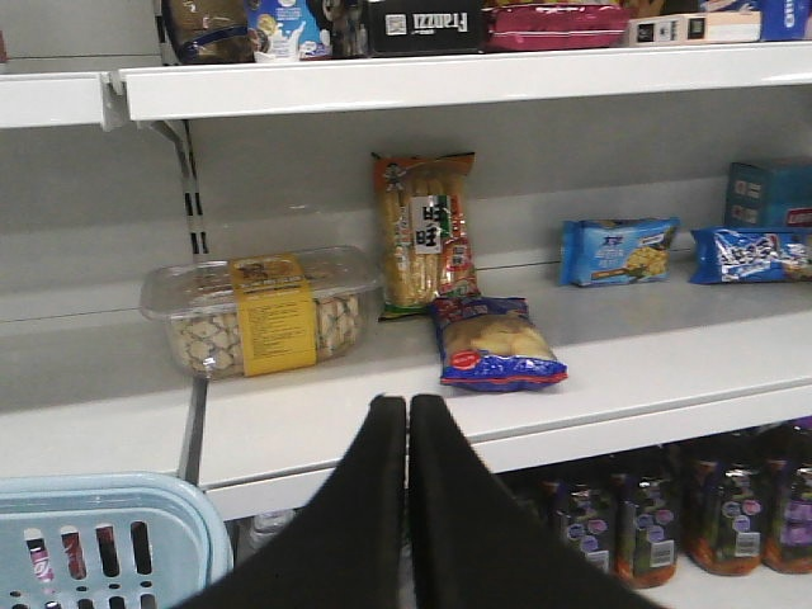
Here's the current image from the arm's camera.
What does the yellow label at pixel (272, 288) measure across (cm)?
7 cm

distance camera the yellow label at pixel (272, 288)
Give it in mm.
608 mm

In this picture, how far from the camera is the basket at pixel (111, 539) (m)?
0.32 m

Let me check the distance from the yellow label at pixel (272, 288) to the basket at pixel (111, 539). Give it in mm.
313 mm

